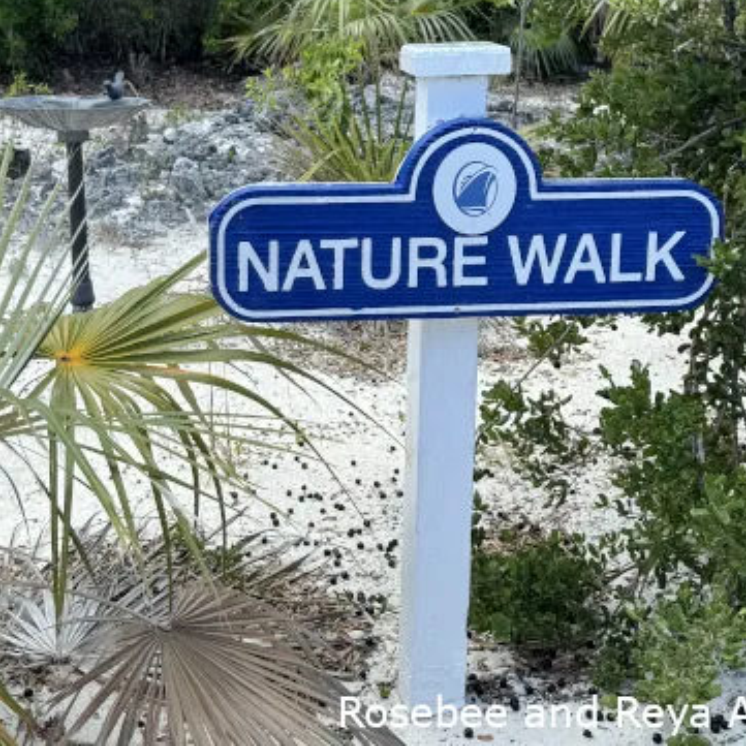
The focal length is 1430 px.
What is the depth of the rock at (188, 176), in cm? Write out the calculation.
Opposite edges: (188, 157), (188, 199)
Actual size ≈ 22.3 cm
Size in pixels = 199 - 157 = 42 px
Distance from the camera = focal length × actual size / size in pixels = 1430 × 22.3 / 42 = 759.3 cm
